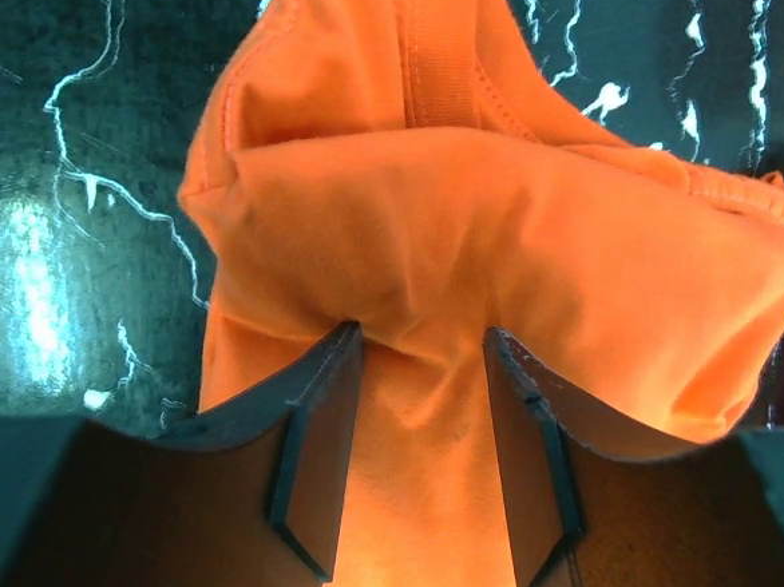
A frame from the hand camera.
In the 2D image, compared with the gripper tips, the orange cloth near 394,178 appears higher.
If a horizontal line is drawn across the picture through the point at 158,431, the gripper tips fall above it.
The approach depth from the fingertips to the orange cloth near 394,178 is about 0.02 meters.
